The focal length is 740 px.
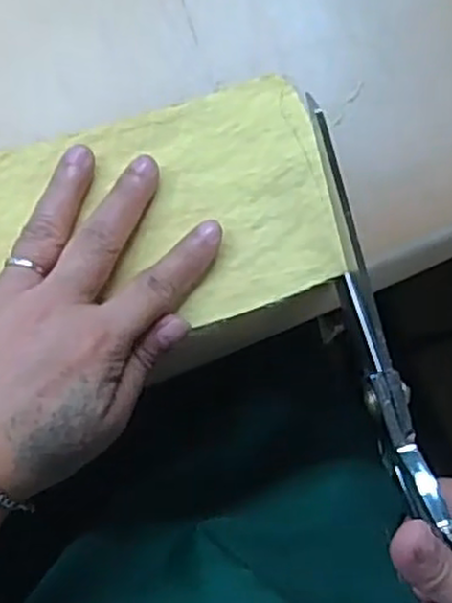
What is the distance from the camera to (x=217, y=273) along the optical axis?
0.321m

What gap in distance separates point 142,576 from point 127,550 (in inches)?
0.81

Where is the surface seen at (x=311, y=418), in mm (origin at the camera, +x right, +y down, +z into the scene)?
(53, 73, 450)

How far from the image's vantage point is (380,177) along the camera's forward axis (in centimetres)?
34.0

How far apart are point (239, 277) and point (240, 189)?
0.038m

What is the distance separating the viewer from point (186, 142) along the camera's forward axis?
0.331m

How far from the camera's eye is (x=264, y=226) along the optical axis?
32.4 centimetres

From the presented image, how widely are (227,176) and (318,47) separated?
0.238ft

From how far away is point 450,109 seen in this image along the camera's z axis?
0.345 metres

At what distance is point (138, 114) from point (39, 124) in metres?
0.043

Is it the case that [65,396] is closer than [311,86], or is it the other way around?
[65,396]

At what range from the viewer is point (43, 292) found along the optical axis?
0.960 feet

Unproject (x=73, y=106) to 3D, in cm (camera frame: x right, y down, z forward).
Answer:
(-6.6, -8.3, 33.9)

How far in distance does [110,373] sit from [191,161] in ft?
0.334

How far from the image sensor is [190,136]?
33.1cm

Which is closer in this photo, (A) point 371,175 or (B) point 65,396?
(B) point 65,396

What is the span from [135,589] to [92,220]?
7.22 inches

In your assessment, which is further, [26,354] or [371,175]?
[371,175]

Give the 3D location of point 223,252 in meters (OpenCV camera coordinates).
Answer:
(-0.001, -0.020, 0.323)

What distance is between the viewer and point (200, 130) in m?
0.332

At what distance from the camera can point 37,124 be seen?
13.23 inches
